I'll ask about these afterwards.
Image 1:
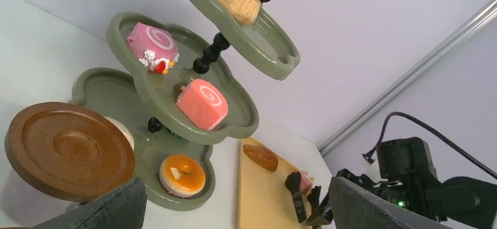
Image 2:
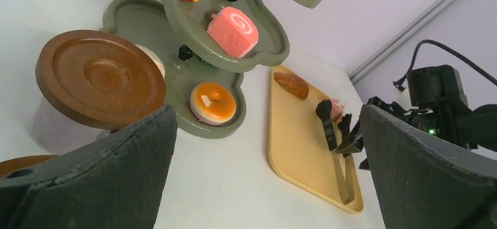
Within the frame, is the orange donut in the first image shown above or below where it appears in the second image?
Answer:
below
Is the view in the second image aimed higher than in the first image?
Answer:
no
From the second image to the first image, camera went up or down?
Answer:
up
